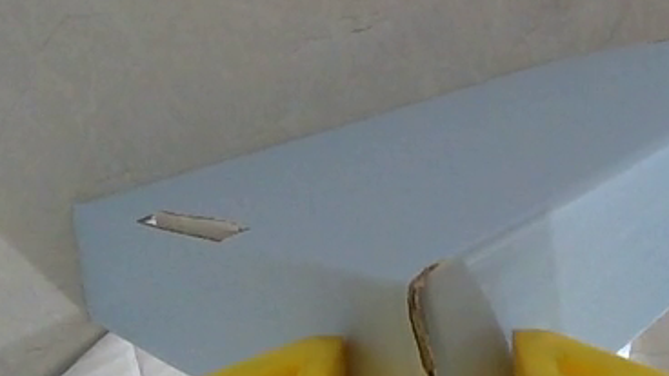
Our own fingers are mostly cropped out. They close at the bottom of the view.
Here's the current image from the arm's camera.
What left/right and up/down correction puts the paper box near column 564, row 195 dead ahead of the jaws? right: 21 mm / up: 12 mm
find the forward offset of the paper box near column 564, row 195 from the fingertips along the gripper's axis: 24 mm
